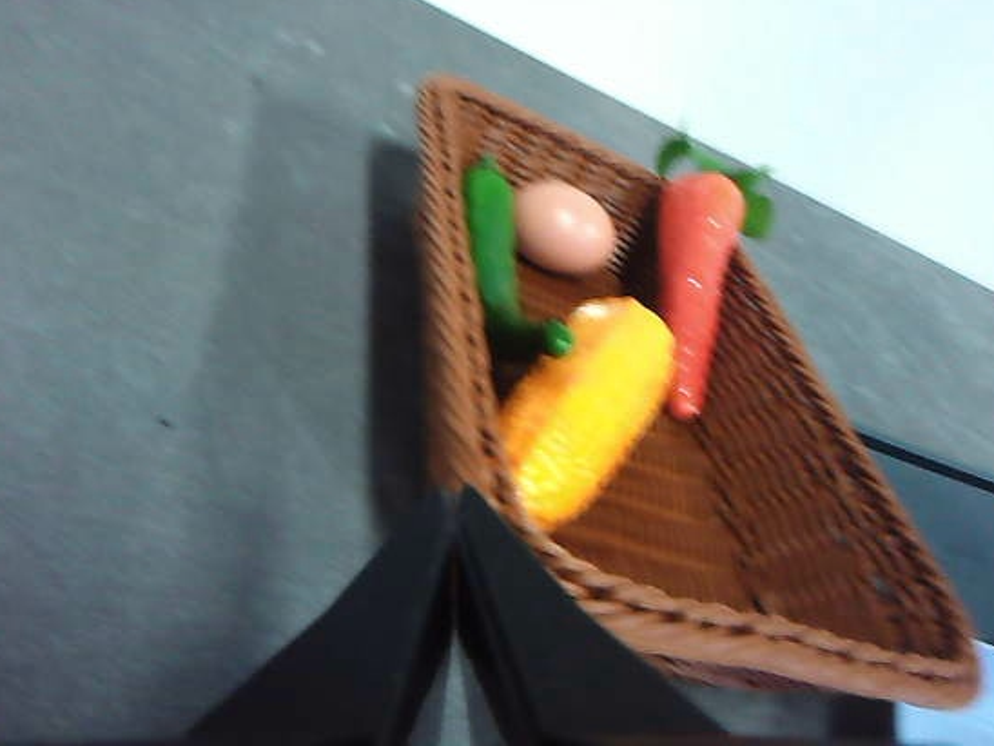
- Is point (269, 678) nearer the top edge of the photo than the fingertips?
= no
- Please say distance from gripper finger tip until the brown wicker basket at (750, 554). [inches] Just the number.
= 10
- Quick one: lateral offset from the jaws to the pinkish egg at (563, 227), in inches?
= right by 2
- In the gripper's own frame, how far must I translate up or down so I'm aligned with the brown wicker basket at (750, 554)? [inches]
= down by 5
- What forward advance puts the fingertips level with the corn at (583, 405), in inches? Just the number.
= 5
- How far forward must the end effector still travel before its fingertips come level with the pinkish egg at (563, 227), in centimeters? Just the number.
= 28
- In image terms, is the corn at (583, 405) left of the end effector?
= no
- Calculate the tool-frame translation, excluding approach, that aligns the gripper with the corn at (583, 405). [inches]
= right by 2 / down by 2
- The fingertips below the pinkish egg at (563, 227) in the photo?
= yes
